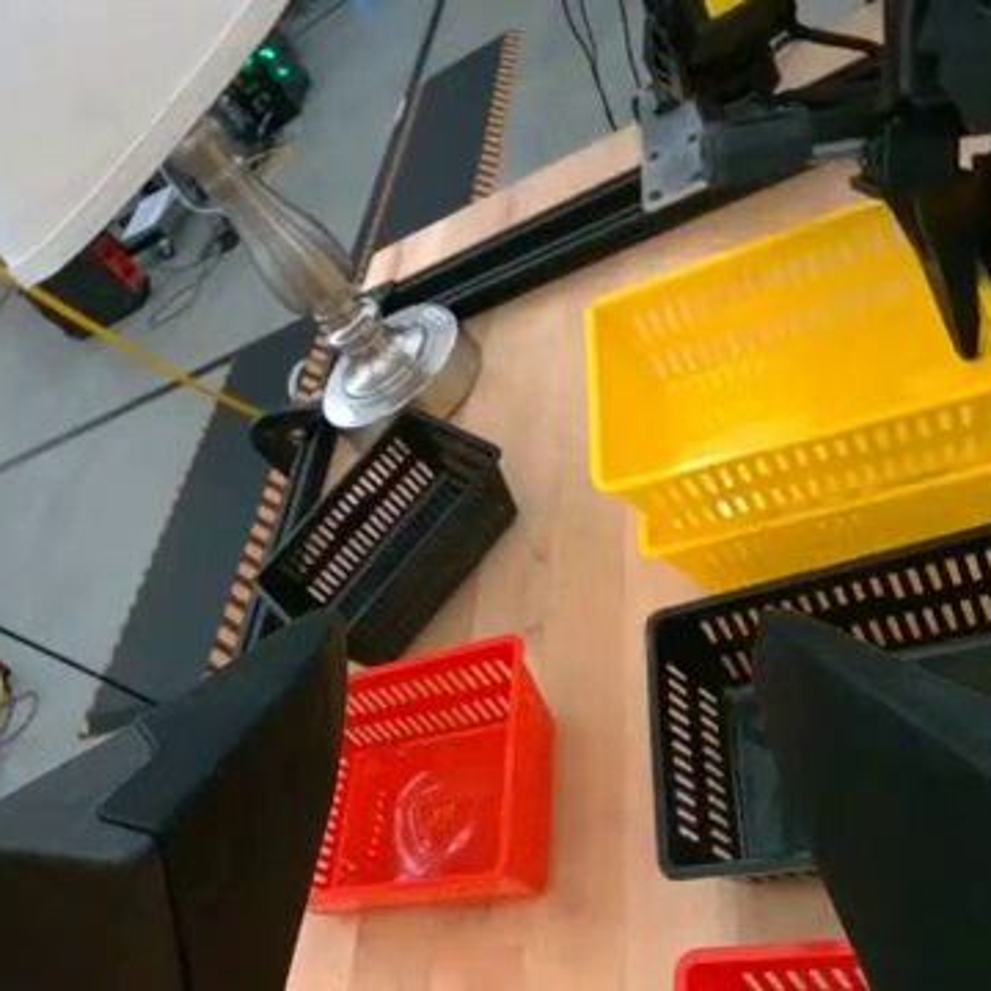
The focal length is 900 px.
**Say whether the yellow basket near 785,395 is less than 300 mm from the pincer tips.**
No.

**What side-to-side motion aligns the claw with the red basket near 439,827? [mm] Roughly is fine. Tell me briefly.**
25 mm to the left or so.

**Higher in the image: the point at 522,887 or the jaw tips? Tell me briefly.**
In the image, the jaw tips appear higher than the point at 522,887.

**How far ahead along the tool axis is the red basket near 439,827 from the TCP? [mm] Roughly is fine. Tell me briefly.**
Roughly 261 mm ahead of the tips.

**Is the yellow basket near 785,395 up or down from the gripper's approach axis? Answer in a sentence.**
It's down in the gripper's frame.

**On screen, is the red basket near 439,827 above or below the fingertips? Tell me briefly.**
The red basket near 439,827 appears below the fingertips in the photo.

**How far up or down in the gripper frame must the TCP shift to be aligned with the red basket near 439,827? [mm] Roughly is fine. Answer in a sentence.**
Offset is 244 mm down.

